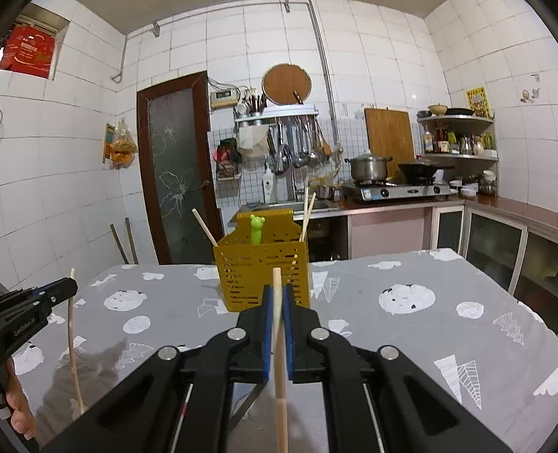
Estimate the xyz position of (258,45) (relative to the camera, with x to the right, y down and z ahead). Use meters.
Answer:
(-0.159, -1.452, 1.363)

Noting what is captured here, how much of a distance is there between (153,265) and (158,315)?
0.288 m

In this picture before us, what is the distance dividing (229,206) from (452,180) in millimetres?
1963

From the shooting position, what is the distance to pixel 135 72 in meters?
1.335

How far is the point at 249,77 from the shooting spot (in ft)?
4.706

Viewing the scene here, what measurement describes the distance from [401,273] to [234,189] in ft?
4.582

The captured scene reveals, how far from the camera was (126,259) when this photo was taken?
1509 millimetres

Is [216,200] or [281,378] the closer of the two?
[281,378]

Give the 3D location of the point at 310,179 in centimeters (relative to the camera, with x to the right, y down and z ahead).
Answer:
(22.3, -33.4, 158.1)

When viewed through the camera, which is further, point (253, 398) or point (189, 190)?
point (189, 190)

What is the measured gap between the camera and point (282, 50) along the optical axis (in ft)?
4.540

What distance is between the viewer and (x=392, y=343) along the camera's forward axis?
9.95 inches

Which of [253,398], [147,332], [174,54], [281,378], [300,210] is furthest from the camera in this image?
[174,54]

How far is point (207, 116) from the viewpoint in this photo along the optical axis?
4.908ft

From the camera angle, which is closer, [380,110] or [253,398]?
[253,398]

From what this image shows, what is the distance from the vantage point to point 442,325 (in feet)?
0.828

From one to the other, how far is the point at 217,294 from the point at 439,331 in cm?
41.6

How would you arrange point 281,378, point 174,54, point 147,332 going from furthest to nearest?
1. point 174,54
2. point 147,332
3. point 281,378

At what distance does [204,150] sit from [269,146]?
1.638 ft

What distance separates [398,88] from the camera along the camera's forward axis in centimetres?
147.2

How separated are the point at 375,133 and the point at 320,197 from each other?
2.296 feet

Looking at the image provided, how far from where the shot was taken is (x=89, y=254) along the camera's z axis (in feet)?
3.728

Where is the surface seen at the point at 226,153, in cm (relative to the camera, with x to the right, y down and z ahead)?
(-36.8, -51.3, 150.5)
